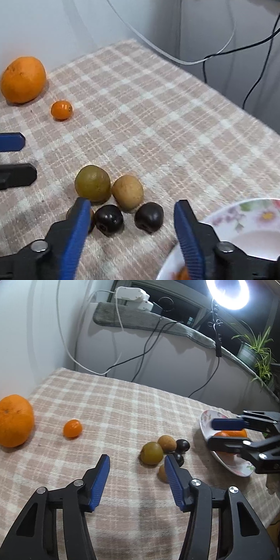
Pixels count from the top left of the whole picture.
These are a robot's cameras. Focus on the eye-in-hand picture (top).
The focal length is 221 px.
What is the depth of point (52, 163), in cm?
22.9
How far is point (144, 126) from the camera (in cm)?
25.2
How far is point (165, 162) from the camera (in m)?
0.221
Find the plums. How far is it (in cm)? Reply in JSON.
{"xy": [108, 219], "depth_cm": 17.1}
